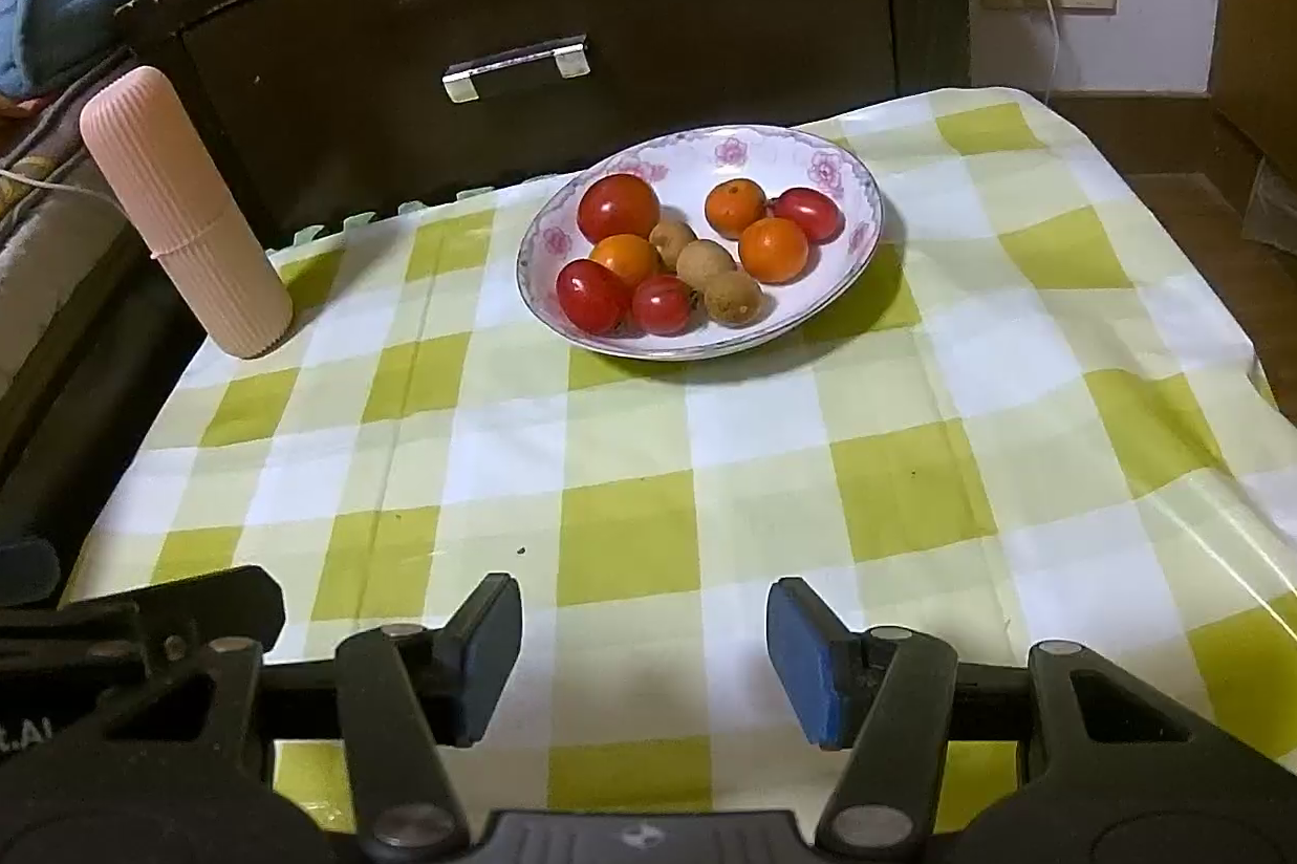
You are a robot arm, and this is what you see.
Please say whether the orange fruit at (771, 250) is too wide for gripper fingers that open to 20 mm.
Yes
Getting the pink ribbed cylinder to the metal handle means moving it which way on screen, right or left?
Right
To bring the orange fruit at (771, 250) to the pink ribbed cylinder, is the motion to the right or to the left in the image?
Left
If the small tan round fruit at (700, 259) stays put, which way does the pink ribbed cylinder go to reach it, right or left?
Right
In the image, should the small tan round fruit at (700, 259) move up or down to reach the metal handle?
Up
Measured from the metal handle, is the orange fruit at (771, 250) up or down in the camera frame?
Down
